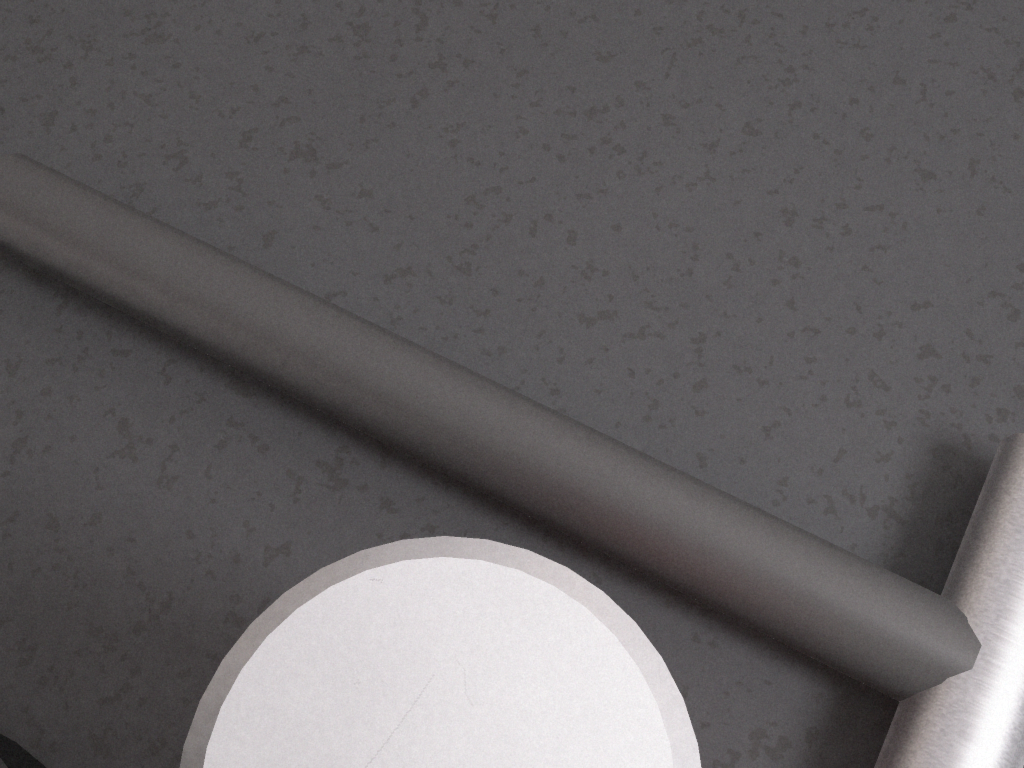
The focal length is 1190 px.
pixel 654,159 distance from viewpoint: 32.6 cm
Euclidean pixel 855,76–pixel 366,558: 24.0 cm
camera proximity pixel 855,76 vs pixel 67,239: pixel 67,239
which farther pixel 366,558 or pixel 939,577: pixel 939,577
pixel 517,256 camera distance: 31.4 cm
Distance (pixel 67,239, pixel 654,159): 15.3 cm
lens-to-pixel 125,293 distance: 28.8 cm
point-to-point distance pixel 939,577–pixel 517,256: 13.1 cm
